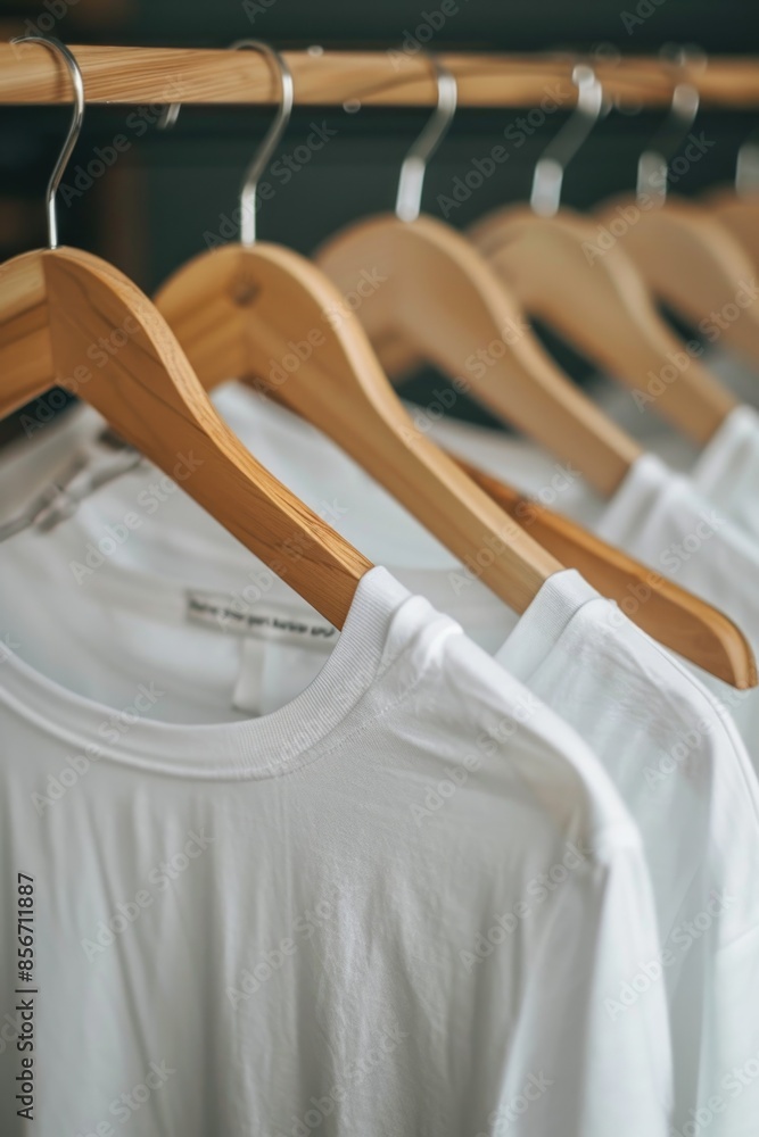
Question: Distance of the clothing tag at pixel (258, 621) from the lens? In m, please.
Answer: In camera coordinates, the clothing tag at pixel (258, 621) has a depth of 0.638 meters.

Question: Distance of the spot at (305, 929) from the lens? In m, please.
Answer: In camera coordinates, the spot at (305, 929) has a depth of 0.559 meters.

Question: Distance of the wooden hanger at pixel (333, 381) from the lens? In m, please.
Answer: In camera coordinates, the wooden hanger at pixel (333, 381) has a depth of 0.621 meters.

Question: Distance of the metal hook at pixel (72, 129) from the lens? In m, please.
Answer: In camera coordinates, the metal hook at pixel (72, 129) has a depth of 0.569 meters.

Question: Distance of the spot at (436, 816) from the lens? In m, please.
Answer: In camera coordinates, the spot at (436, 816) has a depth of 0.535 meters.

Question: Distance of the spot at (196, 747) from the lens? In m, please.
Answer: In camera coordinates, the spot at (196, 747) has a depth of 0.563 meters.

